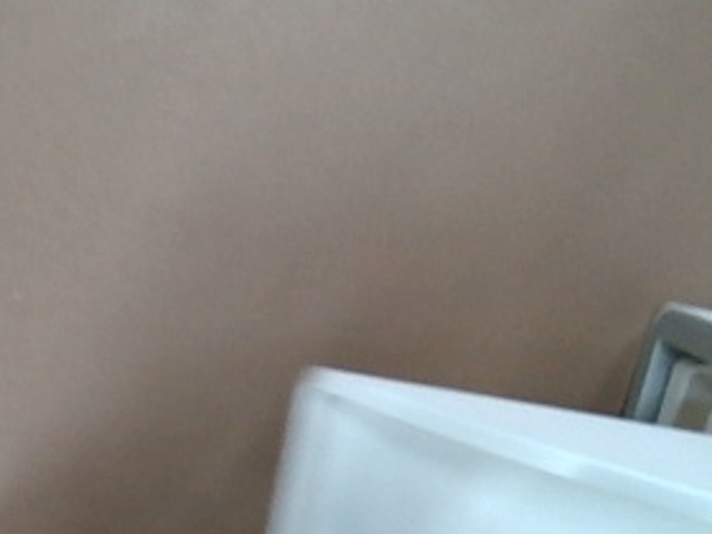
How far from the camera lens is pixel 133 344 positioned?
0.358 meters

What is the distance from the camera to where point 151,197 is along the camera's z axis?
1.143 feet

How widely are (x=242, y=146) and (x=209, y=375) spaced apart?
0.084 metres

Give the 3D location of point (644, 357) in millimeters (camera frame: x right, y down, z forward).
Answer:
(101, 33, 369)

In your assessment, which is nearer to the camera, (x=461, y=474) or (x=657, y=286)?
(x=461, y=474)

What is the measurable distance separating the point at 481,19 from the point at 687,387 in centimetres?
13.8

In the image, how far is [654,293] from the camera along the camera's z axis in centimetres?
37.0

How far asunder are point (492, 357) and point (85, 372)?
15.0 cm

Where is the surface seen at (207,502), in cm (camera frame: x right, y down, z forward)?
(-5.7, 9.1, 37.2)

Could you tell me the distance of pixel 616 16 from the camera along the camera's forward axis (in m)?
0.350

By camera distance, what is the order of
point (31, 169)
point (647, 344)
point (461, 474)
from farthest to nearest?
1. point (647, 344)
2. point (31, 169)
3. point (461, 474)

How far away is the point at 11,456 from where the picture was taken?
36.2 cm

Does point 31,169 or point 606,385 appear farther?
point 606,385

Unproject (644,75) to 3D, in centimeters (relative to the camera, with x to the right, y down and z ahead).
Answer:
(9.4, -6.2, 35.5)

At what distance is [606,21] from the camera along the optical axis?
0.351 metres

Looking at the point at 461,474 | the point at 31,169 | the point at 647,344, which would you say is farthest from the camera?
the point at 647,344

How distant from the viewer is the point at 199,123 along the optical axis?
0.345m

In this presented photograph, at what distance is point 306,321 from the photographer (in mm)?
362

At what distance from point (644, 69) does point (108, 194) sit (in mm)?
186

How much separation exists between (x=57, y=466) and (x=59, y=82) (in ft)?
0.470

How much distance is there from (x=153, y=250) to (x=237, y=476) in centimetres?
9.3

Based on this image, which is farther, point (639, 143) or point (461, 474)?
point (639, 143)

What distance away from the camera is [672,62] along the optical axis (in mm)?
355
